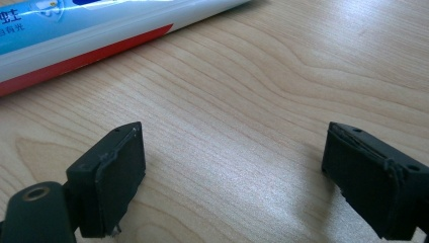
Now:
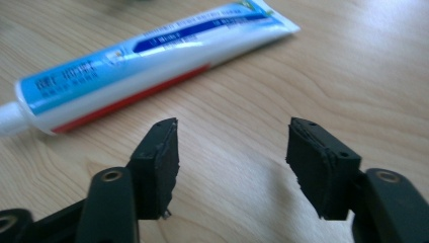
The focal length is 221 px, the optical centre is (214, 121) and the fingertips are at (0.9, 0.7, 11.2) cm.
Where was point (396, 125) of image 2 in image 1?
[373, 92]
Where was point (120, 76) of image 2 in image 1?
[56, 31]
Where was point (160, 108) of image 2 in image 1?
[113, 76]
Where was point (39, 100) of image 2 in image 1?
out of view
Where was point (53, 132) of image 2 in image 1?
out of view
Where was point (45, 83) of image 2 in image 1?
out of view
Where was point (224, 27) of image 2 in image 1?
out of view
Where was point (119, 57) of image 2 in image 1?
[54, 7]
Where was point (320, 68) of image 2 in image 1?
[294, 34]
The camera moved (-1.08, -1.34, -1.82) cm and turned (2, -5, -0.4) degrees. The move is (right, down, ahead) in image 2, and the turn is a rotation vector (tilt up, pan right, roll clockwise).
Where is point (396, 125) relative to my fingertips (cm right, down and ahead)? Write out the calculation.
Same point in image 1: (373, 92)
Lens distortion: small
Without the rotation = (373, 92) rotated by (-2, 5, 0.4) degrees = (404, 99)
Parallax in y = 99 - 125 = -26 px
Pixels from centre = 99 - 121 = -22 px
Depth = (focal length * move down - pixels from centre * move ahead) / parallax = (221 * (-1.34) - (-22) * (-1.82)) / (-26) = (-296.14 - 40.04) / (-26) = -336.18 / (-26) = 12.9 cm
Right of the camera ~ 10.8 cm
Down from the camera ~ 0.2 cm
Offset = (right, down, depth) - fingertips = (10.8, 0.2, 12.9) - (0.9, 0.7, 11.2) = (9.9, -0.5, 1.7) cm
Between the fingers? no
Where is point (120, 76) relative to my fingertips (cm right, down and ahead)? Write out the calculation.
Same point in image 1: (56, 31)
Lens distortion: small
Without the rotation = (56, 31) rotated by (-2, 5, 0.4) degrees = (86, 44)
Parallax in x = 86 - 120 = -34 px
Pixels from centre = 86 - 214 = -128 px
Depth = (focal length * move right - pixels from centre * move ahead) / parallax = (221 * (-1.08) - (-128) * (-1.82)) / (-34) = (-238.68 - 232.96) / (-34) = -471.64 / (-34) = 13.9 cm
Right of the camera = (x - centre x) * depth / focal length = (120 - 214) * 13.9 / 221 = -5.9 cm
Down from the camera = (y - centre y) * depth / focal length = (76 - 121) * 13.9 / 221 = -2.8 cm
Offset = (right, down, depth) - fingertips = (-5.9, -2.8, 13.9) - (0.9, 0.7, 11.2) = (-6.8, -3.5, 2.7) cm
Between the fingers? no
